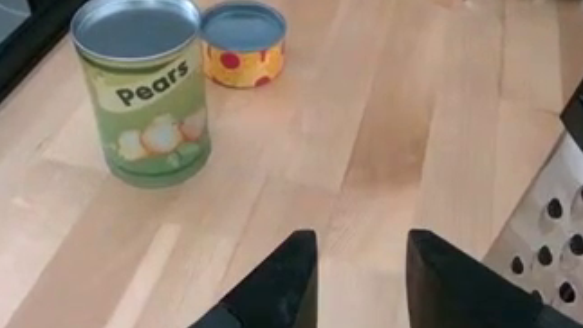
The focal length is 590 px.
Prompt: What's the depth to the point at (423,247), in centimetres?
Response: It's 9.6 centimetres away.

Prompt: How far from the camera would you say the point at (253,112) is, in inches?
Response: Somewhere near 15.9 inches.

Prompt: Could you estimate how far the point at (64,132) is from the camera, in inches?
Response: Roughly 15.0 inches.

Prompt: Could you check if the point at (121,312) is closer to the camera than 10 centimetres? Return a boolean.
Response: False

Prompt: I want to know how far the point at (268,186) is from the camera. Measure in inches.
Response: It's 14.2 inches away.

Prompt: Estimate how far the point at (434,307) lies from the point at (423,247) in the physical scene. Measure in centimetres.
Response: I'd say 1.2 centimetres.

